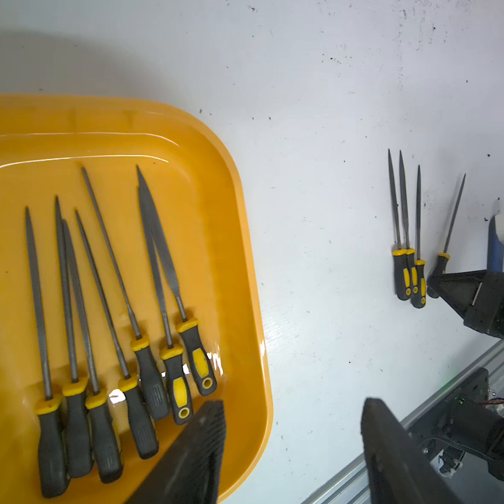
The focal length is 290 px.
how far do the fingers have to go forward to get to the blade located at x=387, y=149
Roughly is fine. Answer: 12 inches.
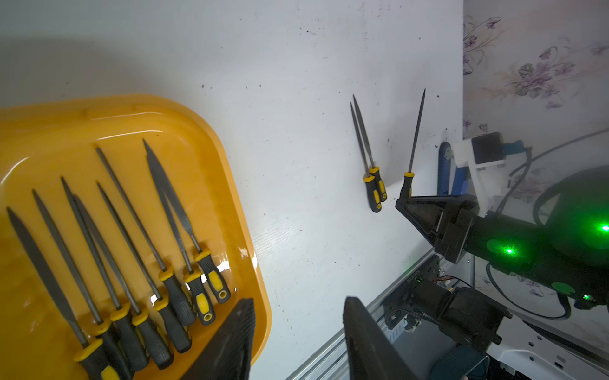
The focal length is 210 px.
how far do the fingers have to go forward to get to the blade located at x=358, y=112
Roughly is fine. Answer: 11 inches.
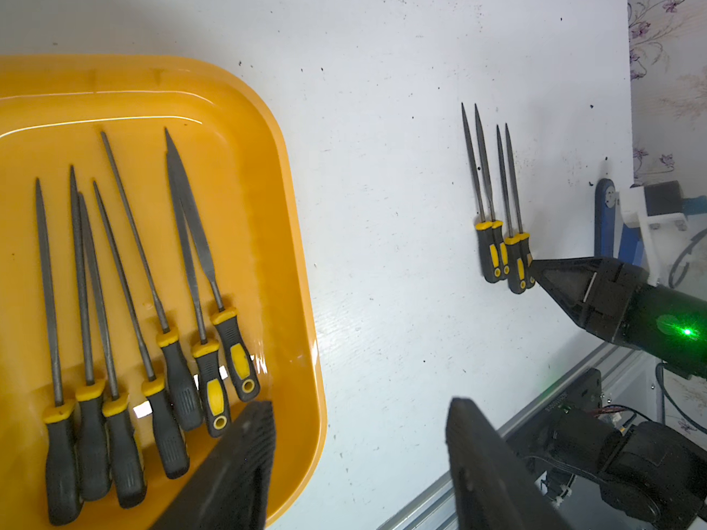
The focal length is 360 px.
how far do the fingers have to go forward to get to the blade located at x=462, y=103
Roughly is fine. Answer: 12 inches.
